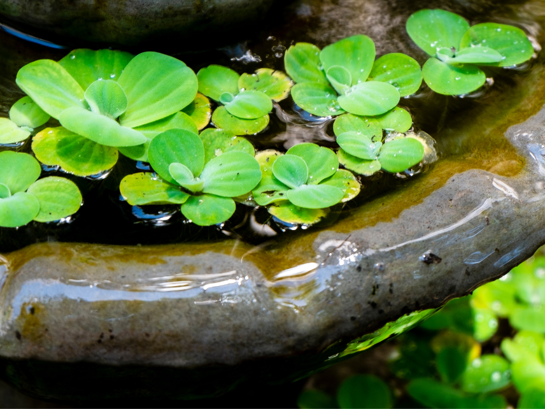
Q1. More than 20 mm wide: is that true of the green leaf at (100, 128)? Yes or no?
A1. Yes

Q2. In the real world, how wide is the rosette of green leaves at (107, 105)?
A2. Best guess: 77 mm.

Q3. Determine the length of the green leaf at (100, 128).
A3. 43 mm or so.

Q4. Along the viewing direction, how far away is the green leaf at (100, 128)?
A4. Looks like 463 mm.

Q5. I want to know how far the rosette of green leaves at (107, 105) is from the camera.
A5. Looks like 481 mm.

